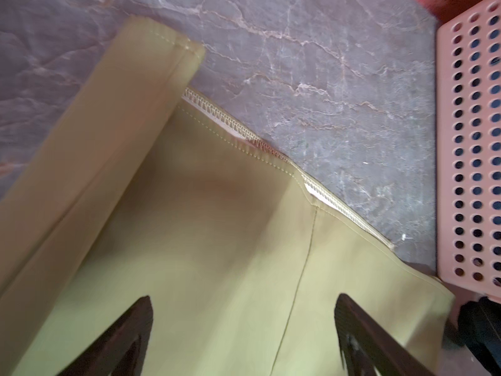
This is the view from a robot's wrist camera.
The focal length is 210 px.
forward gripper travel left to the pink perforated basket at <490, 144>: 158 millimeters
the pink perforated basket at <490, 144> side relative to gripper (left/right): Right
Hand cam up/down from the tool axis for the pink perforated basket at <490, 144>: Up
